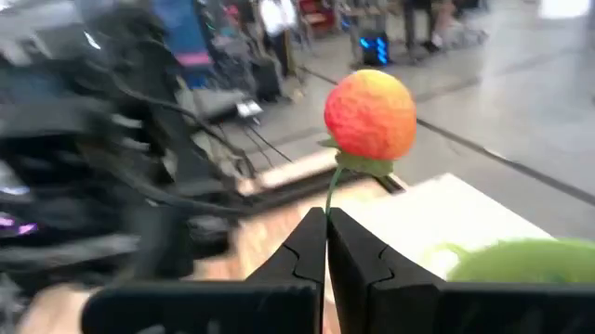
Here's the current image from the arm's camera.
which is nearer, the spot at x=312, y=46 or the spot at x=271, y=271 spot at x=271, y=271
For this image, is the spot at x=358, y=69 less than 7 meters away from the camera? Yes.
Tell me: the spot at x=537, y=139 or the spot at x=209, y=310, which is nearer the camera? spot at x=209, y=310
For the log: distance between the spot at x=312, y=46 and the spot at x=537, y=139? Measure in metres. Just the number. 4.79
If you measured straight from the spot at x=271, y=271 to the spot at x=466, y=93 with a ruler, what would you get? Measure in metres. Just the number. 3.70
From where this photo was taken, how far away is the spot at x=466, y=93? Measure in metres. Just the number. 3.19
Report the depth value at the spot at x=442, y=63. Measure in metres. Just the number. 4.23
Estimate the real-world distance between the spot at x=358, y=69 and the spot at x=442, y=63. Measure in metres. Just the number. 1.16
